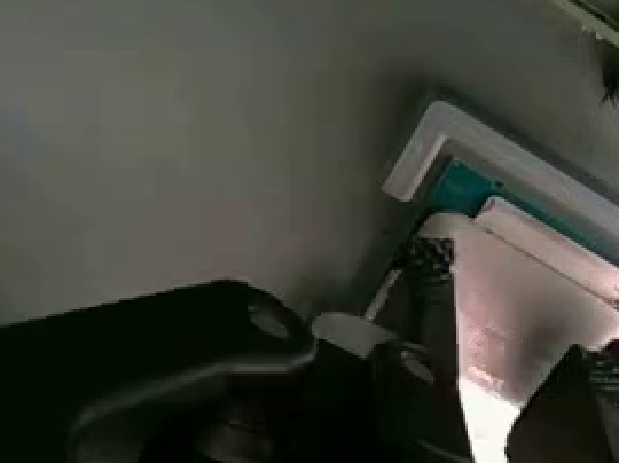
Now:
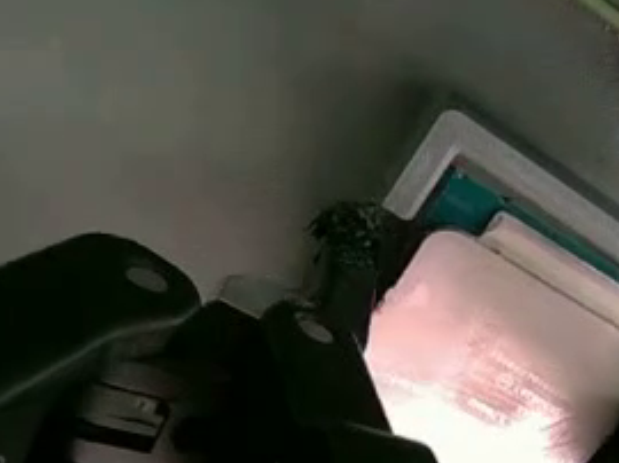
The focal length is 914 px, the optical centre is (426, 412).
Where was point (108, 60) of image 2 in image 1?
[133, 76]
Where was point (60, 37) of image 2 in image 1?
[90, 59]
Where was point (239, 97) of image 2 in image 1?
[250, 102]
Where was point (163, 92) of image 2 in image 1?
[183, 102]
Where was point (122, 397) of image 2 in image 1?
moved
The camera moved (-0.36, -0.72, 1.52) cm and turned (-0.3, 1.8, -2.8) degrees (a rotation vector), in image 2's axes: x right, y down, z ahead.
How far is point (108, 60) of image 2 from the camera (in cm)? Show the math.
In image 1: (133, 76)
Lens distortion: small
Without the rotation = (133, 76) rotated by (0.3, -1.8, 2.8) degrees = (118, 52)
Disparity in x = 118 - 108 = 10 px
Pixels from centre = 118 - 426 = -308 px
Depth = (focal length * move right - pixels from centre * move ahead) / disparity = (914 * (-0.36) - (-308) * 1.52) / 10 = (-329.04 - (-468.16)) / 10 = 139.12 / 10 = 13.9 cm
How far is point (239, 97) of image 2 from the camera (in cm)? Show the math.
In image 1: (250, 102)
Lens distortion: small
Without the rotation = (250, 102) rotated by (0.3, -1.8, 2.8) degrees = (235, 86)
Disparity in y = 86 - 97 = -11 px
Pixels from centre = 86 - 412 = -326 px
Depth = (focal length * move down - pixels from centre * move ahead) / disparity = (914 * (-0.72) - (-326) * 1.52) / (-11) = (-658.08 - (-495.52)) / (-11) = -162.56 / (-11) = 14.8 cm
